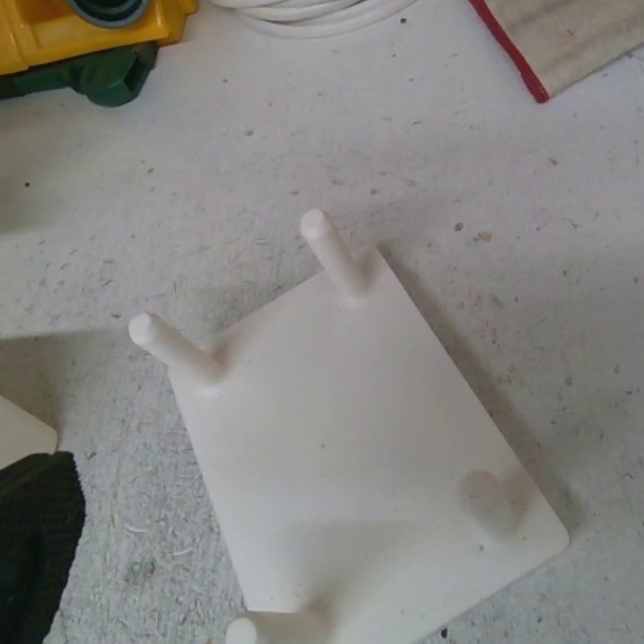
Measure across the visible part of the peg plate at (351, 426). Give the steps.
Physical size ≈ 12.0 cm
Opposite edges: (215, 515), (458, 368)
Size in pixels = √((458 − 215)² + (515 − 368)²) = 284 px
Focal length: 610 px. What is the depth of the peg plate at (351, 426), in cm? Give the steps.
Depth = focal length × physical size ÷ size in pixels = 610 × 12.0 ÷ 284 = 25.8 cm
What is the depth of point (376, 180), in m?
0.34
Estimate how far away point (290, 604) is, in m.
0.23
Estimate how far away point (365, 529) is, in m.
0.23
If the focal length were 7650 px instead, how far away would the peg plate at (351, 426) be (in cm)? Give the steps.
Depth = focal length × physical size ÷ size in pixels = 7650 × 12.0 ÷ 284 = 323.2 cm
